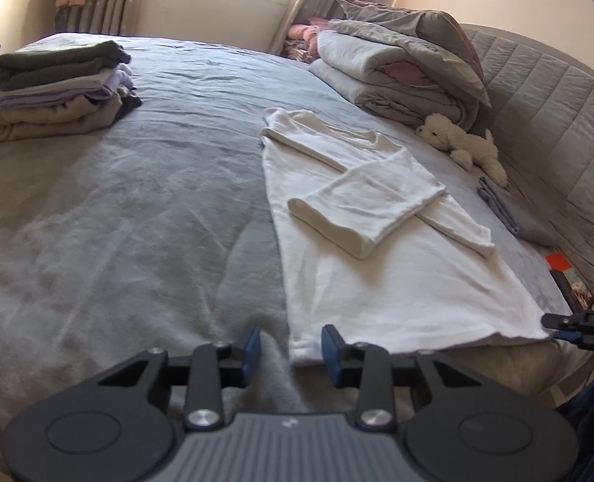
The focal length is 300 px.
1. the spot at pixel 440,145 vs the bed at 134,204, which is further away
spot at pixel 440,145
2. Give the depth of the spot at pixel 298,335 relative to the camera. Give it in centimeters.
16.3
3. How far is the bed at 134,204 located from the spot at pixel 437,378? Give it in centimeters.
23.1
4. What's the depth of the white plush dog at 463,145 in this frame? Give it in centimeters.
76.2
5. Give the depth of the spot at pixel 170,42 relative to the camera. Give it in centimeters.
109.0
